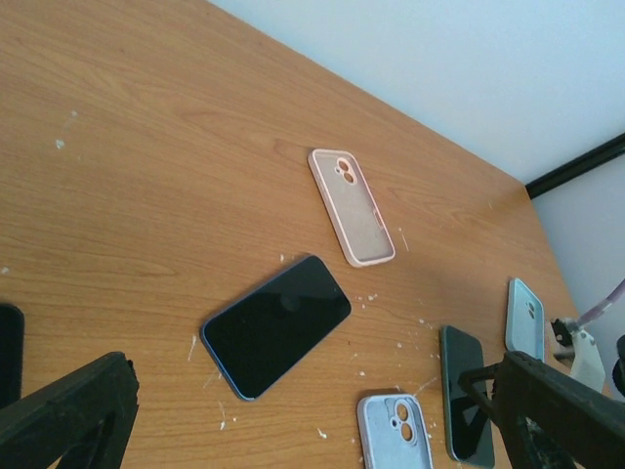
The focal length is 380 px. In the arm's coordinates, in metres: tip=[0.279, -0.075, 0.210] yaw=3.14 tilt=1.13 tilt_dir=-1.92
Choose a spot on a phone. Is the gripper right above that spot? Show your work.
Phone: pixel (264, 332)
Spot straight below the gripper: (121, 439)
Gap right in the picture ≈ 0.090 m
Gap up in the picture ≈ 0.084 m
Picture right, in the arm's axes = (cos(yaw), sin(yaw)) = (cos(3.14), sin(3.14)) = (-1.000, 0.002)
Picture up, in the arm's axes = (-sin(yaw), cos(yaw)) = (-0.002, -1.000)
Move = gap right · picture right + gap up · picture up = 0.090 · (-1.000, 0.002) + 0.084 · (-0.002, -1.000) = (-0.090, -0.084) m
New position = tip + move = (0.279, -0.075) + (-0.090, -0.084) = (0.189, -0.159) m
Length of the move = √((-0.090)² + (-0.084)²) = 0.123 m
Lined up (within 0.02 m)? 0.123 ≥ 0.02, so no
